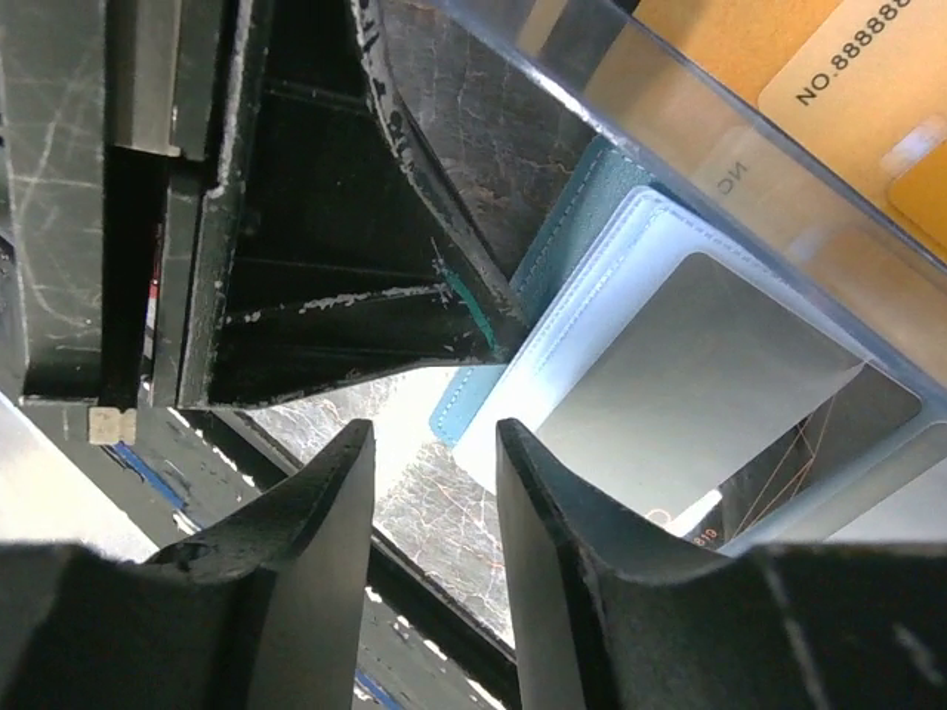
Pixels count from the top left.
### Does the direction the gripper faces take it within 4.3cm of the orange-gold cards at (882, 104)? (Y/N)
N

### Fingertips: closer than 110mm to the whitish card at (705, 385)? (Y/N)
Y

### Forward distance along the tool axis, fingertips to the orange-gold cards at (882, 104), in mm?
~22mm

